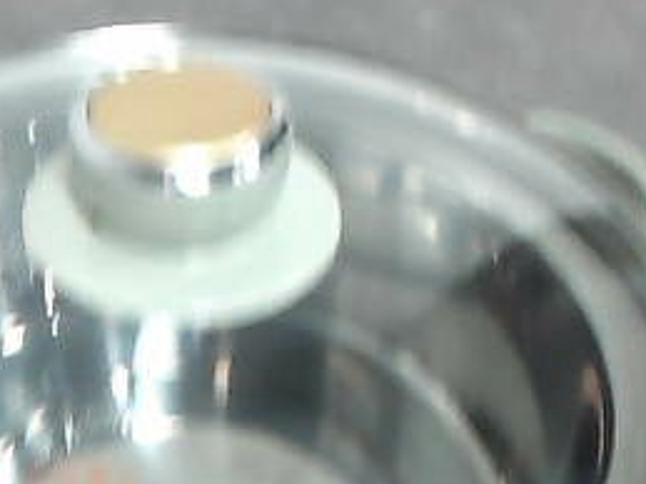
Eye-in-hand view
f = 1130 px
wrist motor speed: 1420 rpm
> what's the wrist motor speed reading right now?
the wrist motor is reading 1420 rpm.
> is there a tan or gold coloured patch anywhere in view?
yes, there is
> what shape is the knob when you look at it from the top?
it's round, though it looks oval from this angle.
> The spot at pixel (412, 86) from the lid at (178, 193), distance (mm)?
144
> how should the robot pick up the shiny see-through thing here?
grip it gently by the knob and lift it straight up, since it could be breakable.
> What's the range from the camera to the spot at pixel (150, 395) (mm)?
366
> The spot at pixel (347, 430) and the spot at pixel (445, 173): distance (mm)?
91
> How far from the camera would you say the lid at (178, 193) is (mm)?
222
